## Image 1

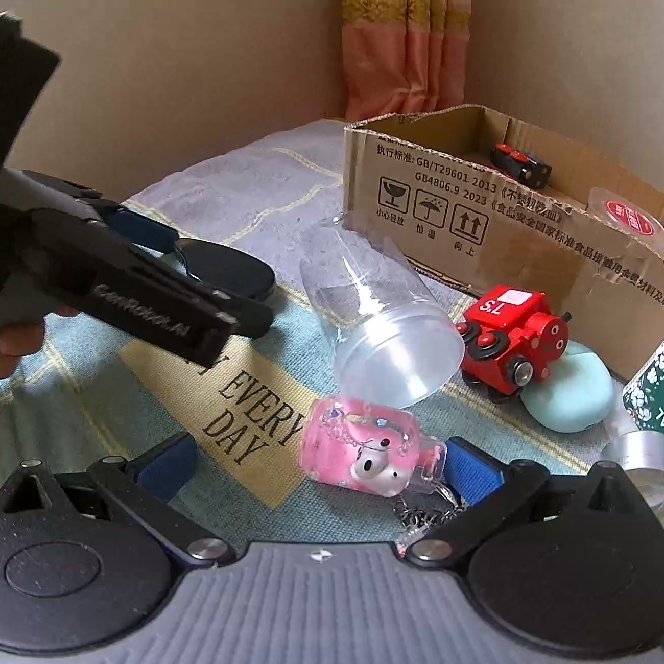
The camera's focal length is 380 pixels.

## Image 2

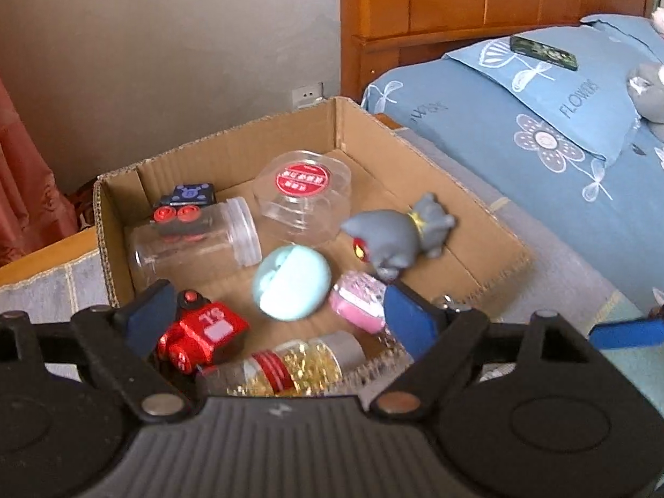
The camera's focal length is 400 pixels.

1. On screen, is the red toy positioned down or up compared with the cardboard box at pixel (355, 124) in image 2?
down
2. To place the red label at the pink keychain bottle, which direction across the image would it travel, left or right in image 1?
left
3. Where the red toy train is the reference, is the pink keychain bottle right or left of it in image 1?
left
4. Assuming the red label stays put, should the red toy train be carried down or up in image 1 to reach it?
up
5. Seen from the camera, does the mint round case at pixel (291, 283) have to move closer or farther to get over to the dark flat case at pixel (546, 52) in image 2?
farther
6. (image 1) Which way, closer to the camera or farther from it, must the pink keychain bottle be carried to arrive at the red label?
farther
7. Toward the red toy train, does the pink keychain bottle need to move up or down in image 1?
up
